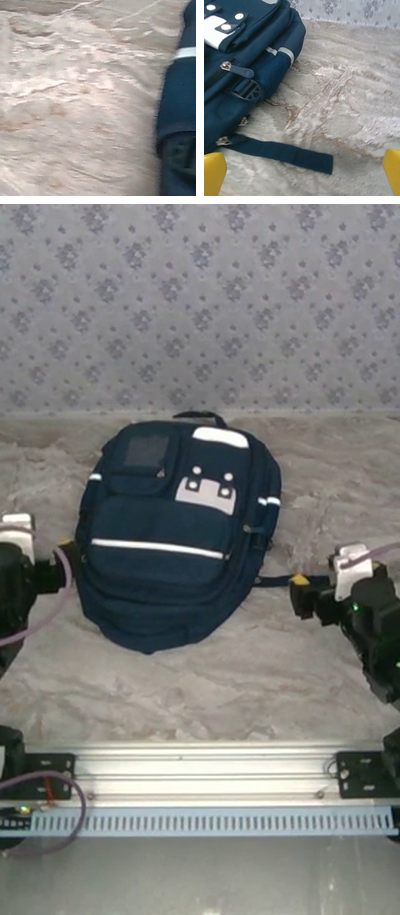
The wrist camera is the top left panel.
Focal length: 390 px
Q1. Distance of the surface at (30, 148) relative to the surface at (11, 89)? Give it in centimetres. Digits only.
A1. 7.1

Q2. Distance of the surface at (168, 86) from the lens? Give it in centimetres. Digits only.
A2. 29.4

Q3. the depth at the surface at (11, 89)? Give it in centimetres. Digits only.
A3. 34.8

Q4. What's the distance from my viewpoint to the surface at (143, 164)? Give it in centimetres. Digits only.
A4. 29.1

Q5. What's the depth to the surface at (106, 29)? Give it in centimetres. Digits only.
A5. 41.5

Q6. How much further away from here is the surface at (8, 19) than the surface at (30, 148)? Give it in centimetres. Digits only.
A6. 12.4

